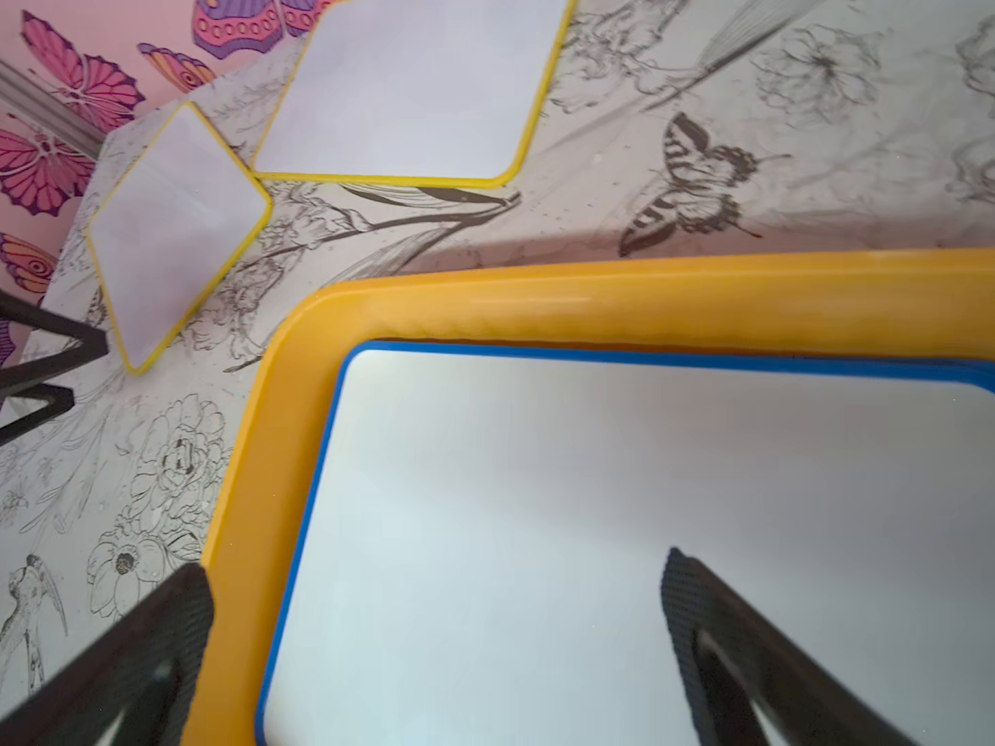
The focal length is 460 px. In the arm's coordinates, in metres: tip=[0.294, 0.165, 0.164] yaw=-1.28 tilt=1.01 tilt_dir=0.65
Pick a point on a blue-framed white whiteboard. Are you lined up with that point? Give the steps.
Blue-framed white whiteboard: at (941, 595)
Where the gripper would land, going straight down: (598, 581)
Gap right in the picture ≈ 0.117 m
Gap up in the picture ≈ -0.002 m
Picture right, in the arm's axes = (cos(yaw), sin(yaw)) = (cos(-1.28), sin(-1.28)) = (0.287, -0.958)
Picture up, in the arm's axes = (-sin(yaw), cos(yaw)) = (0.958, 0.287)
Move = gap right × picture right + gap up × picture up = 0.117 × (0.287, -0.958) + (-0.002) × (0.958, 0.287) = (0.032, -0.113) m
Target = tip + move = (0.294, 0.165) + (0.032, -0.113) = (0.326, 0.052) m
Distance to move = √(0.032² + (-0.113)²) = 0.117 m
Lined up (within 0.02 m)? 0.117 ≥ 0.02, so no
